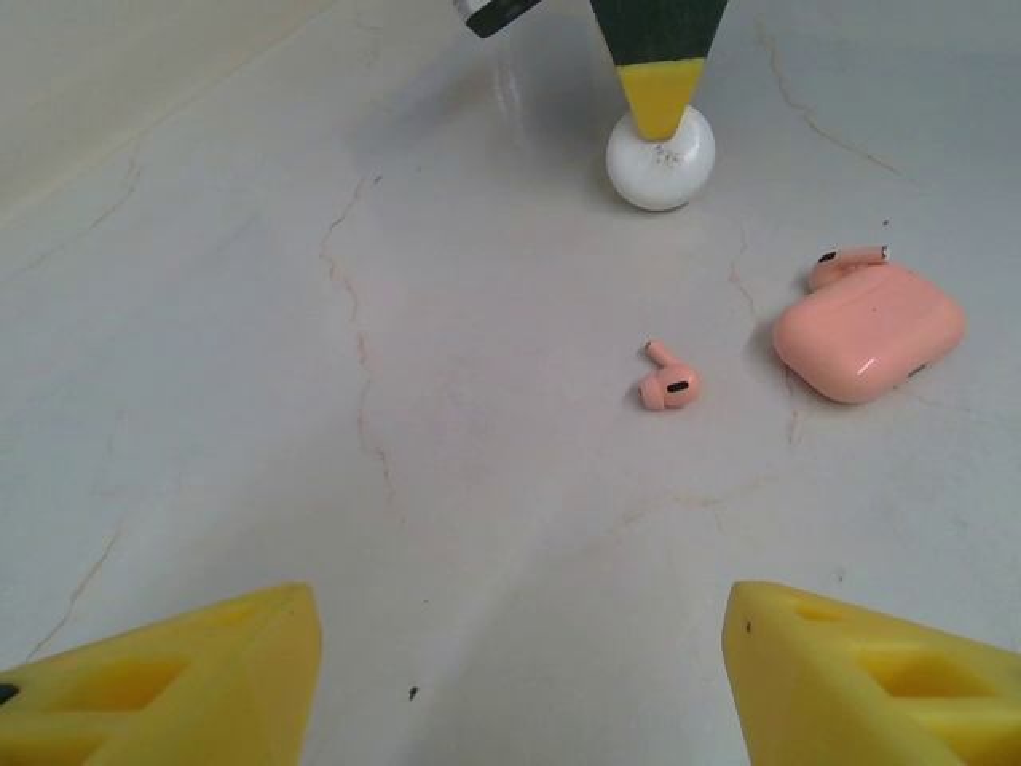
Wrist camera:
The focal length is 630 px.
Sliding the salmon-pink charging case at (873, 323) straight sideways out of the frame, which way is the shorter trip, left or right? right
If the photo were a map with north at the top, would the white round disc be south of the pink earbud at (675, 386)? no
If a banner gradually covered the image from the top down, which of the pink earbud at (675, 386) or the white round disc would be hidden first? the white round disc
